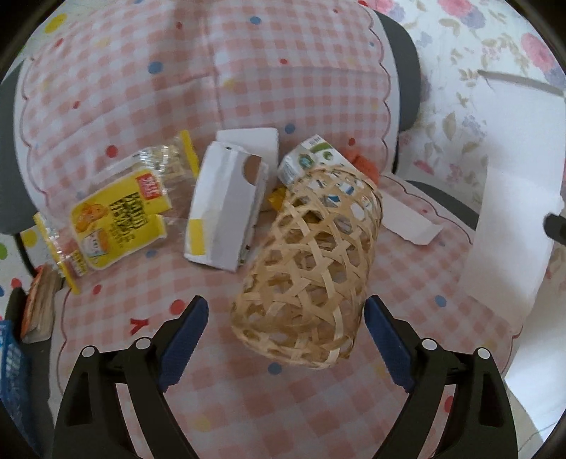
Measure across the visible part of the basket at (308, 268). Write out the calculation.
Actual size ≈ 6.4 cm
Edges: (266, 237), (369, 272)
Size in pixels = √((369 - 266)² + (272 - 237)²) = 109 px
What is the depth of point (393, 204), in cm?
29.9
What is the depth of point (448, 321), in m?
0.155
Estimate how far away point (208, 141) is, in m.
0.227
